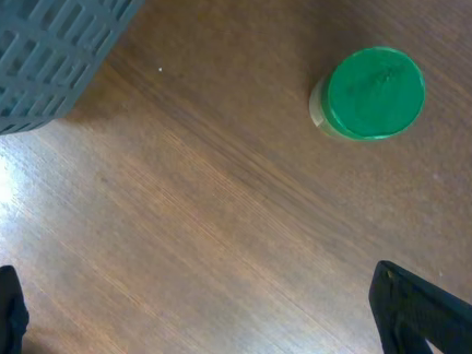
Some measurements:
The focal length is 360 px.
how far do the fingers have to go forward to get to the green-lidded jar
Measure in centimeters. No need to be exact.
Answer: Around 17 cm to go.
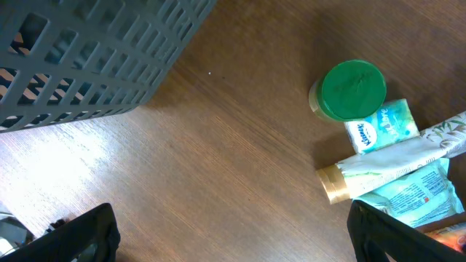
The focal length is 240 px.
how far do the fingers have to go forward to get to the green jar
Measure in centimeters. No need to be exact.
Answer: Around 17 cm to go.
